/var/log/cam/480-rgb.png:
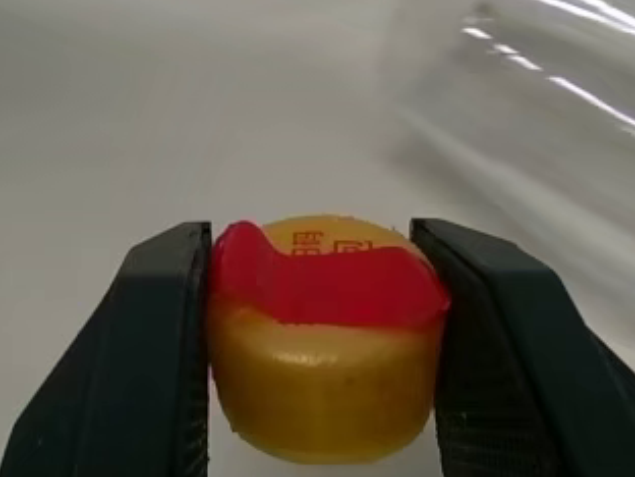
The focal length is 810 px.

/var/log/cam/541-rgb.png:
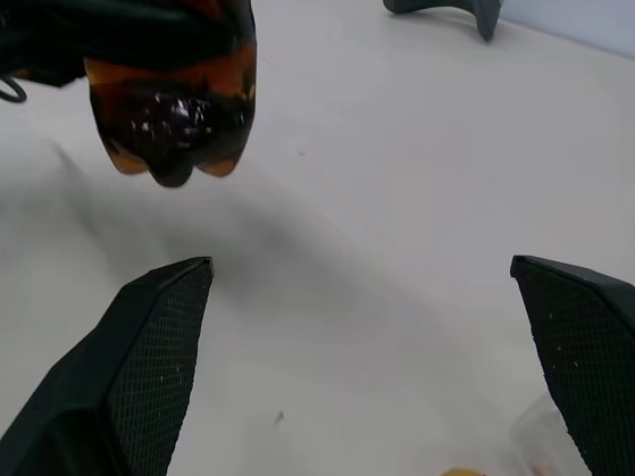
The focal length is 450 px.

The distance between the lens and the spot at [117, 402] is 2.4 in.
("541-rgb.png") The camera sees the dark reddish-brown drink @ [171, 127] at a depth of 6.8 in.
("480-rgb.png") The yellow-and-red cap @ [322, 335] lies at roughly 3.1 in from the camera.
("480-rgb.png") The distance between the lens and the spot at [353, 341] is 3.1 in.
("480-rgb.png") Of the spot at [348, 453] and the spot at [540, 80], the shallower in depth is the spot at [348, 453].
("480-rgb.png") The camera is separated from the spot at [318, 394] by 3.1 in.
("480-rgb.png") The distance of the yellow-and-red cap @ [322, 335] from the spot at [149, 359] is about 0.7 in.
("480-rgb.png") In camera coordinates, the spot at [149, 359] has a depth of 2.7 in.
